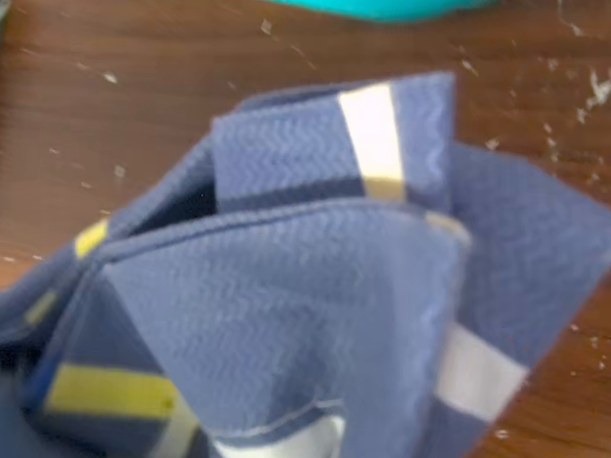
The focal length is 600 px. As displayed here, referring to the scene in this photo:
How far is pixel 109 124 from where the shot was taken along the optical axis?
1.058 feet

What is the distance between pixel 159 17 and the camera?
1.013 feet

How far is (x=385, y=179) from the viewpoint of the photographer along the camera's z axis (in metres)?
0.080

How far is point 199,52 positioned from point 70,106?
0.306 ft

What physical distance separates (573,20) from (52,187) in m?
0.275

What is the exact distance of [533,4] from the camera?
0.225 m

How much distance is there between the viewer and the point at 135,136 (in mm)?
313

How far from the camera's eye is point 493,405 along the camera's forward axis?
3.01 inches

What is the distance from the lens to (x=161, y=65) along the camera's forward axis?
30.7 cm

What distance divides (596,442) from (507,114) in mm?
111

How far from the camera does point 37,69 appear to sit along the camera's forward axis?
0.352m

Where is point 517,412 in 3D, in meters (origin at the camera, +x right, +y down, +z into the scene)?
(0.076, 0.062, 0.221)

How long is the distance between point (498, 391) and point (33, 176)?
334 mm

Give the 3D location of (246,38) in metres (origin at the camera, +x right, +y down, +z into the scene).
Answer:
(-0.028, -0.083, 0.282)

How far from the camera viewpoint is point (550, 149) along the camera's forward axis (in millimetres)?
221

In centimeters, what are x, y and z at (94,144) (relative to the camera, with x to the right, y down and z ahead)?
(-11.7, -4.4, 32.7)

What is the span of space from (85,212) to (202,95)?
94 mm
